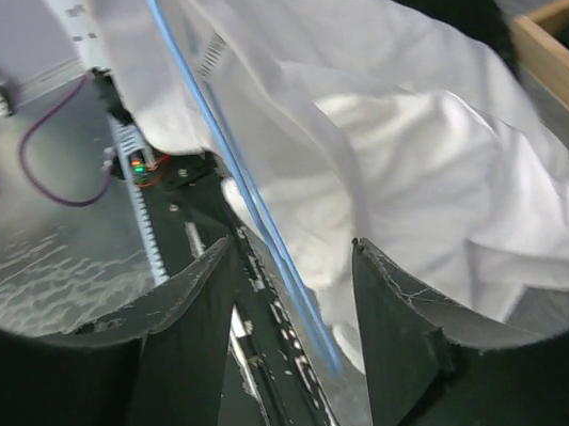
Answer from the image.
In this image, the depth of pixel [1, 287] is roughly 56.9 cm.
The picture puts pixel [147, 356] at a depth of 6.2 cm.
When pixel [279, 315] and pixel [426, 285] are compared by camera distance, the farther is pixel [279, 315].
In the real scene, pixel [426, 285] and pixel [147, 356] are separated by 6.6 cm, point to point.
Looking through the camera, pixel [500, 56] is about 50.7 cm away.
